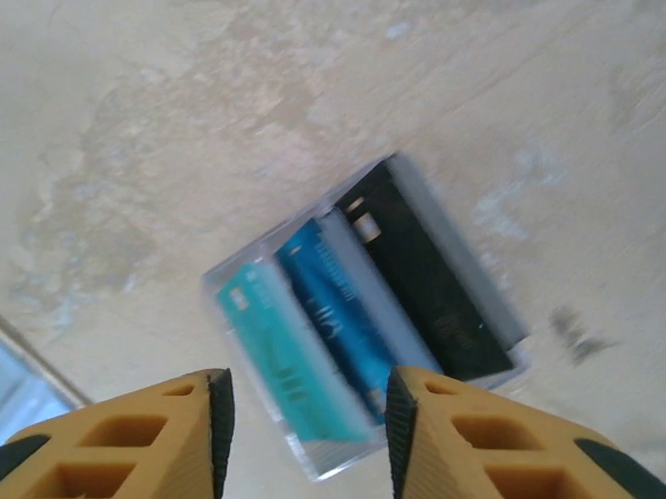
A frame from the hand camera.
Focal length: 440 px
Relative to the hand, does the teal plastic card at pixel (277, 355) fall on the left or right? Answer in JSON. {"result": "left"}
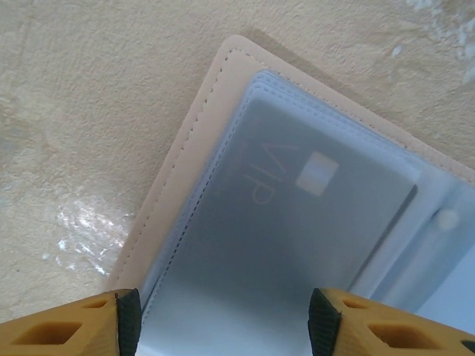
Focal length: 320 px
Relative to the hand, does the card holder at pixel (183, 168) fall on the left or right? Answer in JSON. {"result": "left"}
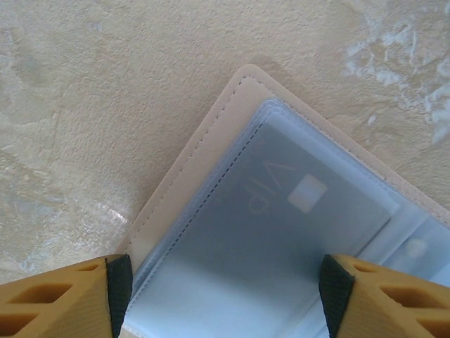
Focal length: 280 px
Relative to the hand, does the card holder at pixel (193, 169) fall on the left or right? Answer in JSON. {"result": "left"}
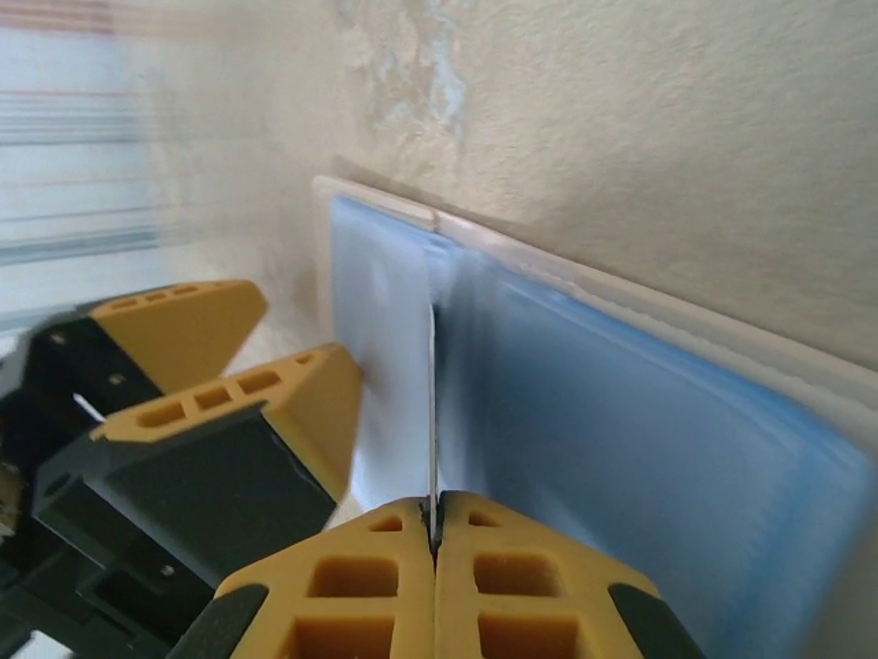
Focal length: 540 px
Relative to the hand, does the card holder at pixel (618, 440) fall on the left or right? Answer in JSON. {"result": "right"}
